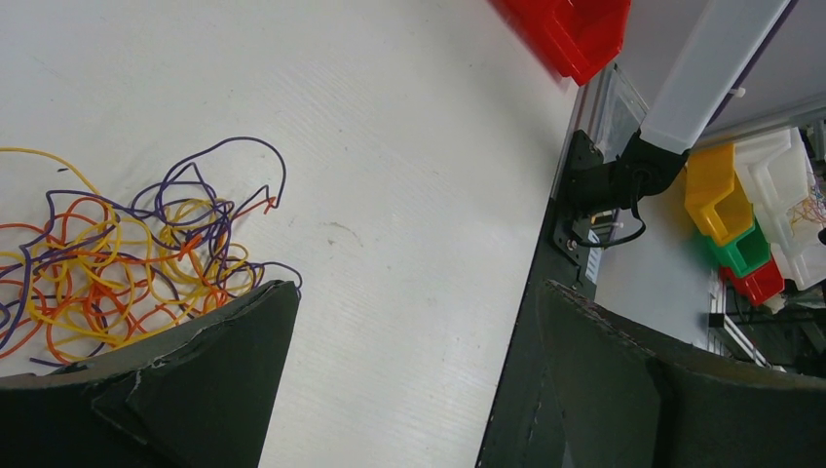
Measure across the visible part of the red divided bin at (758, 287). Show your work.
True size ~ 10.4 cm
Edges: (735, 287), (783, 279)
Apparent size = sqrt((783 - 735)**2 + (287 - 279)**2) = 49 px
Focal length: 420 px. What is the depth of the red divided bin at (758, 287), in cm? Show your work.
Depth = focal length * true size / apparent size = 420 * 10.4 / 49 = 89.1 cm
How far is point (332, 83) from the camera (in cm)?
37.5
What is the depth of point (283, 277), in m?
0.32
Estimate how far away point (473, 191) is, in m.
0.46
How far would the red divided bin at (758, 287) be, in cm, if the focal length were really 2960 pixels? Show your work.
Depth = focal length * true size / apparent size = 2960 * 10.4 / 49 = 628.2 cm
